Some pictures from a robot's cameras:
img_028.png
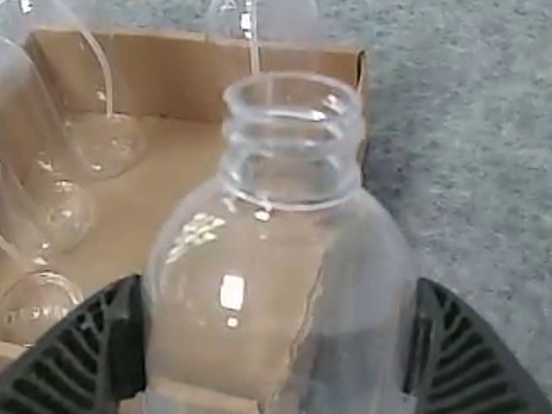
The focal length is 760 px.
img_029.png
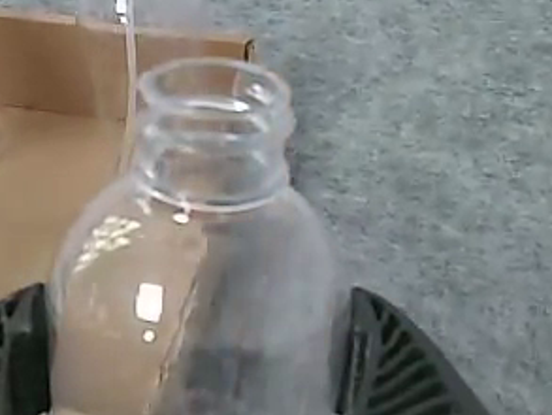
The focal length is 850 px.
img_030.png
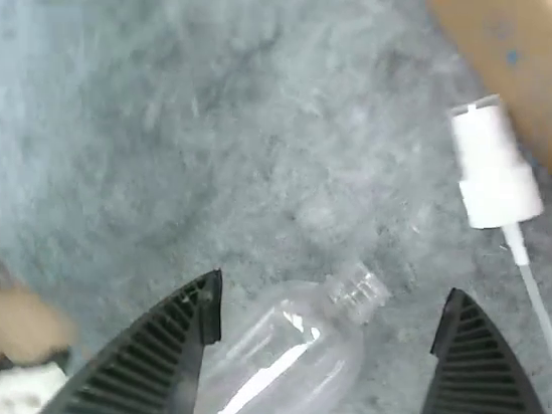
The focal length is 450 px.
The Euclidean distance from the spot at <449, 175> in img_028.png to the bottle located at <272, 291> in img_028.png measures 22 cm.
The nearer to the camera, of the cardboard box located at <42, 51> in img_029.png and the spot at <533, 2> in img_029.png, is the cardboard box located at <42, 51> in img_029.png.
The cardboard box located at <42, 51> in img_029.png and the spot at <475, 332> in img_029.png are 20 cm apart.
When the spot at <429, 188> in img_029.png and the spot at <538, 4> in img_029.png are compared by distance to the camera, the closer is the spot at <429, 188> in img_029.png.
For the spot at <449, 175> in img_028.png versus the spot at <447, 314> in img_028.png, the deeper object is the spot at <449, 175> in img_028.png.
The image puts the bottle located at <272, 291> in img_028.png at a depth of 12 cm.
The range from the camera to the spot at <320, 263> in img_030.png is 18 cm.
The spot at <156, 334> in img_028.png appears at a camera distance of 12 cm.
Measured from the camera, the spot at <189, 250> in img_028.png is 12 cm away.
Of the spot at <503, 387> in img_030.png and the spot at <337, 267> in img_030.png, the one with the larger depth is the spot at <337, 267> in img_030.png.
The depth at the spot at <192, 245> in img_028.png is 12 cm.
